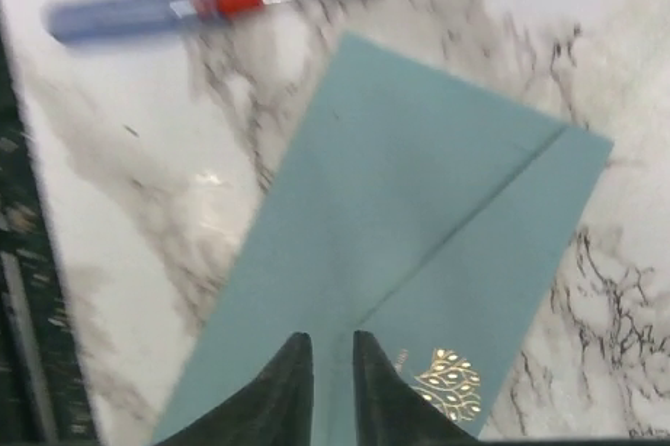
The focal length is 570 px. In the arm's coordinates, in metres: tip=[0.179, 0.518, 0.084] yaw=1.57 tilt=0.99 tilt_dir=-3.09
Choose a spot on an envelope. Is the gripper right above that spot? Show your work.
Envelope: at (416, 223)
Going straight down, the gripper lands at: (354, 344)
Error right in the image ≈ 0.024 m
Error up in the image ≈ 0.045 m
Image right, in the arm's axes = (cos(yaw), sin(yaw)) = (cos(1.57), sin(1.57)) = (0.001, 1.000)
Image up, in the arm's axes = (-sin(yaw), cos(yaw)) = (-1.000, 0.001)
Move = error right * image right + error up * image up = 0.024 * (0.001, 1.000) + 0.045 * (-1.000, 0.001) = (-0.045, 0.024) m
Target = tip + move = (0.179, 0.518) + (-0.045, 0.024) = (0.134, 0.542) m
Distance to move = sqrt((-0.045)^2 + 0.024^2) = 0.051 m
Lined up (within 0.02 m)? 0.051 >= 0.02, so no
